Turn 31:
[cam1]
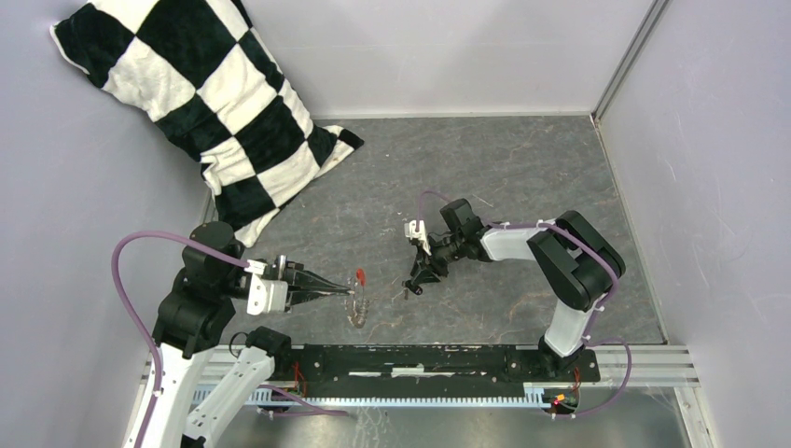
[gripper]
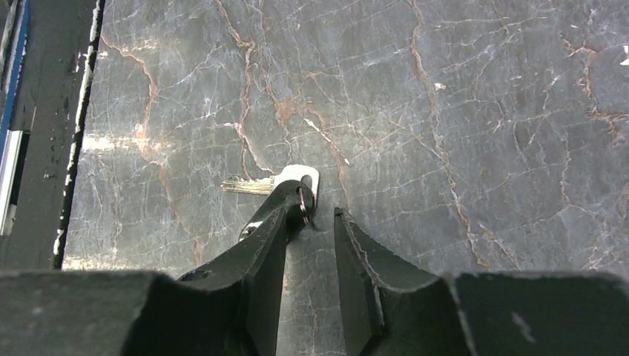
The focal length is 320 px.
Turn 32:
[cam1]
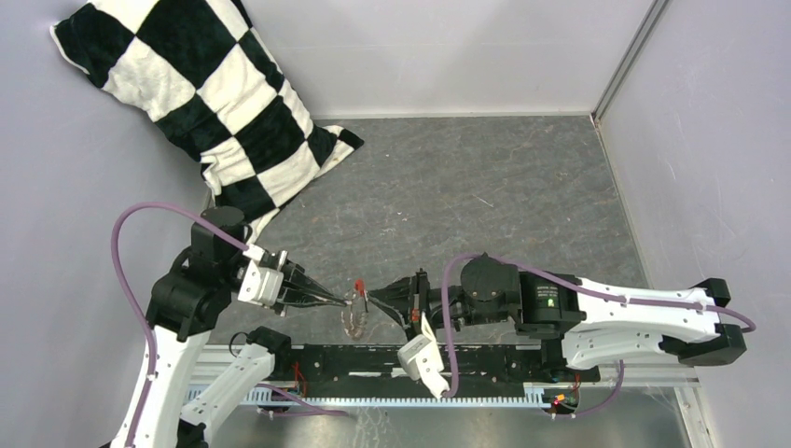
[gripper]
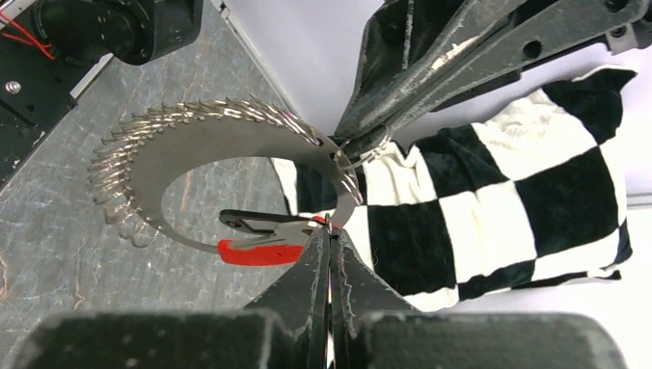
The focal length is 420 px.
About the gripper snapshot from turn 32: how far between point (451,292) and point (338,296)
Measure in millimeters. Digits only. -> 676
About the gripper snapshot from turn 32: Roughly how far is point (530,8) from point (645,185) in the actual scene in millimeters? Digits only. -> 843
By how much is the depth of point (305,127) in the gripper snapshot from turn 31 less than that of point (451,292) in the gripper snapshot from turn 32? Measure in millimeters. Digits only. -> 543
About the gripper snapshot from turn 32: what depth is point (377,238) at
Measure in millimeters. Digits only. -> 677
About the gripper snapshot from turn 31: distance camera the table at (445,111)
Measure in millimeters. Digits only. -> 149
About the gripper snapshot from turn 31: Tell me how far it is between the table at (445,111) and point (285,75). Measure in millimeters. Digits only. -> 83
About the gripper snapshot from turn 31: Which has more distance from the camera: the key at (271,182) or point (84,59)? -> point (84,59)
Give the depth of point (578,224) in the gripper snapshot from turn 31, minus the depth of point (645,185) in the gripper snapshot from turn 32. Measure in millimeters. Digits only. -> -665
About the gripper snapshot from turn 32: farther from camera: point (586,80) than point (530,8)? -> Yep.
